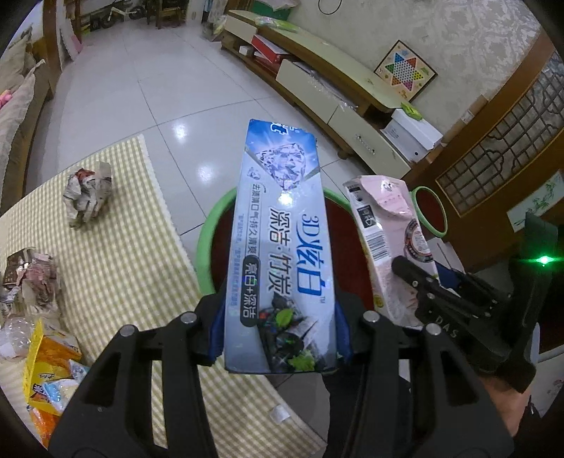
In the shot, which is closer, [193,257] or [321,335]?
[321,335]

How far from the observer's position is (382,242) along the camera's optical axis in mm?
187

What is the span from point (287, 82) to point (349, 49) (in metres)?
0.507

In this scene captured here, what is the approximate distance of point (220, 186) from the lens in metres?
0.800

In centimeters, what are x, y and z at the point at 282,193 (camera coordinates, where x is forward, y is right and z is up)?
(10.5, 0.1, 1.4)

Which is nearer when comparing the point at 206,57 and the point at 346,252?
the point at 346,252

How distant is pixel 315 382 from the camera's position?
0.592 m

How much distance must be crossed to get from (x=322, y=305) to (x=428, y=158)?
95.8cm

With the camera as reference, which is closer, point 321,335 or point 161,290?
point 321,335

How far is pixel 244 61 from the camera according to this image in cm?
133.5

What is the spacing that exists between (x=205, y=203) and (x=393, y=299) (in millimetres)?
705

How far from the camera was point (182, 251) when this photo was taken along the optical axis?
0.749ft

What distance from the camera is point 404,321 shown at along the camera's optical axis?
170mm

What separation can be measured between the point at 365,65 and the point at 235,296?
1.489 meters

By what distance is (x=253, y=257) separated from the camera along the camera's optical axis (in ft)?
0.290

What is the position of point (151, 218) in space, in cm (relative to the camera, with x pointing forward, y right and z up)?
(23.3, -15.9, 0.4)

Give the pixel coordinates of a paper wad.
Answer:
(86, 194)

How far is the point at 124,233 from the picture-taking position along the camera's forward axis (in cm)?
21.3

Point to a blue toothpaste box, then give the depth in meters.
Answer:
(279, 247), 0.092 meters
